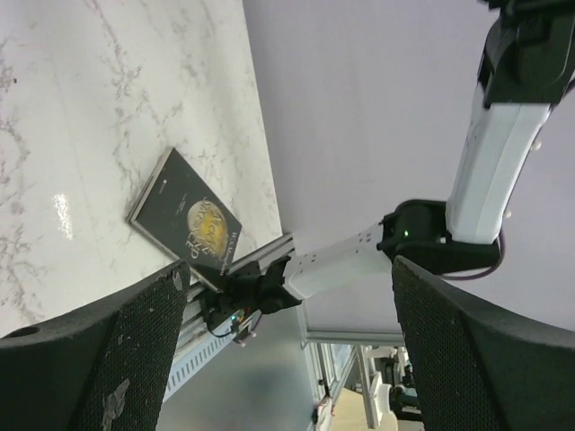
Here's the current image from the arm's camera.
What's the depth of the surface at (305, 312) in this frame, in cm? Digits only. 97
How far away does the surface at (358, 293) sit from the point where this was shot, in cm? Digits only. 91
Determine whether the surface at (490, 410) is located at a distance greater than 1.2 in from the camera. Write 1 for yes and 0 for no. 1
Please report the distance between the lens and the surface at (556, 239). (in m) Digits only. 0.72
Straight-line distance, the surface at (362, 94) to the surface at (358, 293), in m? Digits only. 0.49
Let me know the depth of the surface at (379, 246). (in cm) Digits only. 47
